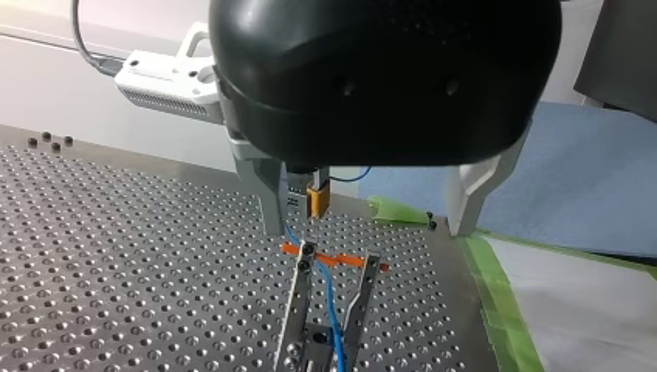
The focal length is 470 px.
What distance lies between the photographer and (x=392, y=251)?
53.9 centimetres

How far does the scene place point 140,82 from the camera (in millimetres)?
280

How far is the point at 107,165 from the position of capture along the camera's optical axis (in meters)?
0.593

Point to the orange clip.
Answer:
(333, 261)

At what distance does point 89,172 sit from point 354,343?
0.486 meters

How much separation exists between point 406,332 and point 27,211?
37.9cm

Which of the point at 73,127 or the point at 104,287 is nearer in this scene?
the point at 104,287

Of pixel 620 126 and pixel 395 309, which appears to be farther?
pixel 620 126

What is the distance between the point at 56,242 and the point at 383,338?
30.4 cm

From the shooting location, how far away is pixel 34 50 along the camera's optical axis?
3.372 feet

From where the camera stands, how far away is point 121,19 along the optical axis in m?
1.133

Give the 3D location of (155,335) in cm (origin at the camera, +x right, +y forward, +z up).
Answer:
(-13.0, 34.4, -9.8)

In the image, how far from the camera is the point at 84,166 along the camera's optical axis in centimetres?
57.7

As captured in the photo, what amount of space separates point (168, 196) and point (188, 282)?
0.174 m

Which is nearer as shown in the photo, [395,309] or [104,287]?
[104,287]

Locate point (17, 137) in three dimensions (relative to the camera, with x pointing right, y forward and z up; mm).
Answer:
(-412, 614, 83)

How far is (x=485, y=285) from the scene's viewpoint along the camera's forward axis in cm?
51.3

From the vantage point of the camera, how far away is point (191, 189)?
0.581m
